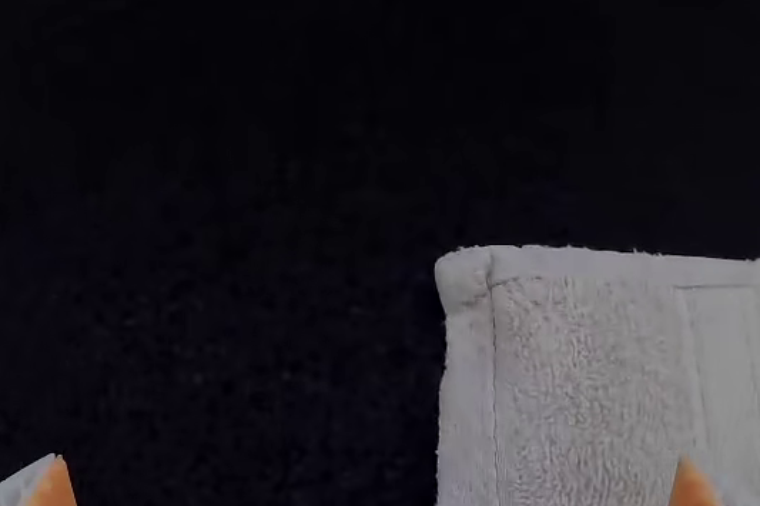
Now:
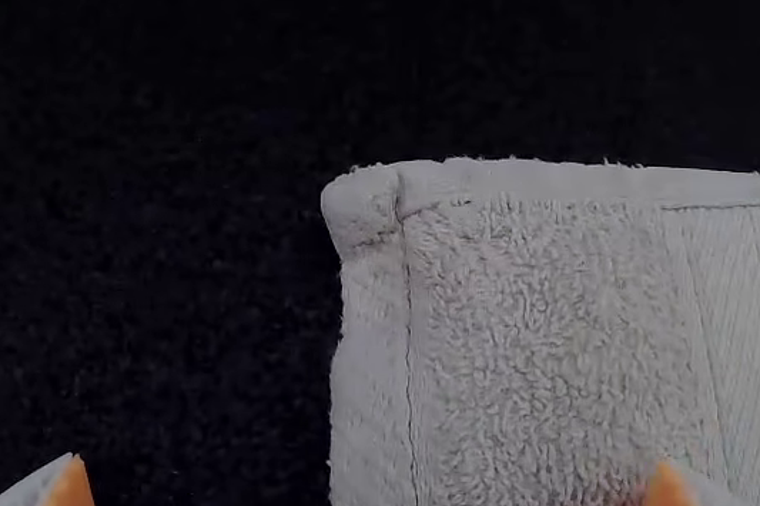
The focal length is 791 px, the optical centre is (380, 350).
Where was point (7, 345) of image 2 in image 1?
[187, 357]
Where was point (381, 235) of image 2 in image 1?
[476, 298]
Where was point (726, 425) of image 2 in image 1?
[712, 444]
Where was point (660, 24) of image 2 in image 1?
[684, 139]
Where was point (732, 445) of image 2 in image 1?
[716, 458]
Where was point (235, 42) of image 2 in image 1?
[363, 138]
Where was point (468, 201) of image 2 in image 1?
[537, 277]
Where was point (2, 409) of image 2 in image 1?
[182, 404]
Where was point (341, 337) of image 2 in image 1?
[446, 367]
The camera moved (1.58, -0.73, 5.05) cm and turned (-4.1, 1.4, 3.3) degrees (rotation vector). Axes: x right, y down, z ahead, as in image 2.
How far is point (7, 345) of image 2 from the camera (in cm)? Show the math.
In image 1: (187, 357)
Lens distortion: too large to triangulate
Depth ≈ 12.0 cm
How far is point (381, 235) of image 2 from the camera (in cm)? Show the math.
In image 1: (476, 298)
Lens distortion: small
Without the rotation = (476, 298) rotated by (4.1, -1.4, -3.3) degrees = (452, 236)
Disparity in x = 452 − 381 = 71 px
Pixels from centre = 452 − 380 = 72 px
Depth = (focal length × move right − pixels from centre × move ahead) ÷ disparity = (791 × 1.58 − 72 × 5.05) ÷ 71 = (1249.78 − 363.6) ÷ 71 = 886.18 ÷ 71 = 12.5 cm
